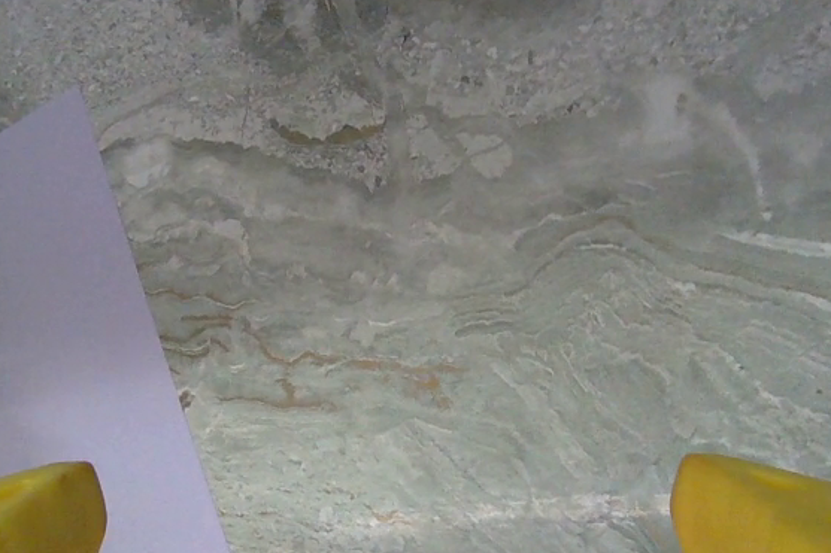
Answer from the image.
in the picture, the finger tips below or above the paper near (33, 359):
below
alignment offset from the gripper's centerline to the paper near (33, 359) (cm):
left: 14.9, down: 6.9
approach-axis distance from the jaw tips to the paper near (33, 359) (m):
0.137
